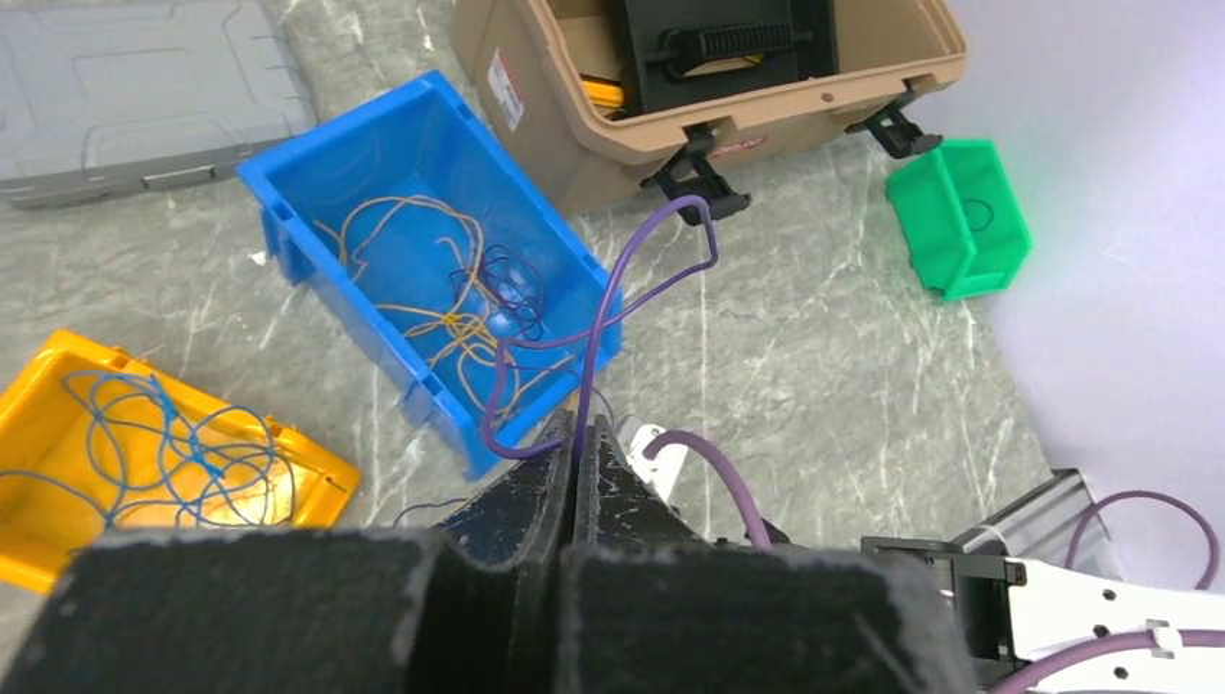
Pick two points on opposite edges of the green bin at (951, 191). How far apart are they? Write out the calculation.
Actual size ≈ 13.8 cm
Opposite edges: (907, 240), (1014, 200)
Size in pixels = sqrt((1014 - 907)^2 + (240 - 200)^2) = 114 px
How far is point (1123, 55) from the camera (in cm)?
63.9
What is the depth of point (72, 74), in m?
0.398
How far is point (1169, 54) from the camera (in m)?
0.609
